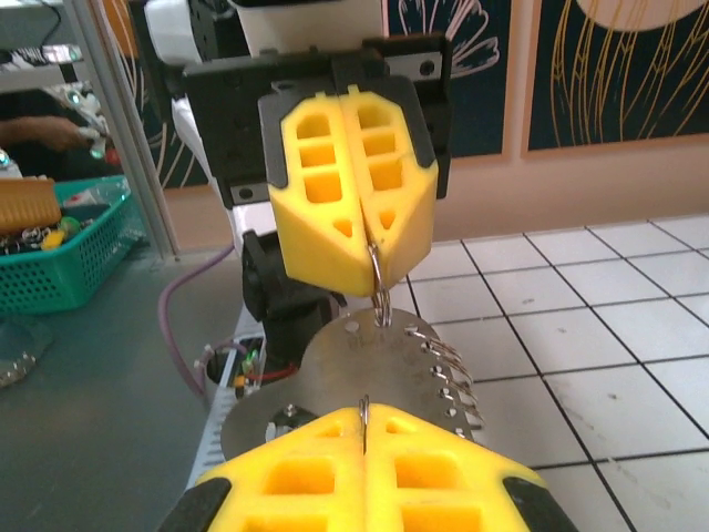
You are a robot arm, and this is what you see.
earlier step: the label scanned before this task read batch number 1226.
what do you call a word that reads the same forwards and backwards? it's called a palindrome.
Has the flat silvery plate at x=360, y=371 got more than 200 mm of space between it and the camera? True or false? False.
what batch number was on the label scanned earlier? batch number 1226
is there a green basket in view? yes, on the left
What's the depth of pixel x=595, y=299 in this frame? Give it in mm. Around 528 mm.
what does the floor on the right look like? it's covered in white square tiles with dark lines between them.
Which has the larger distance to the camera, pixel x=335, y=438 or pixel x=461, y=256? Pixel x=461, y=256.
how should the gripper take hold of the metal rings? pinch one ring gently between the fingertips and avoid tugging on the others.
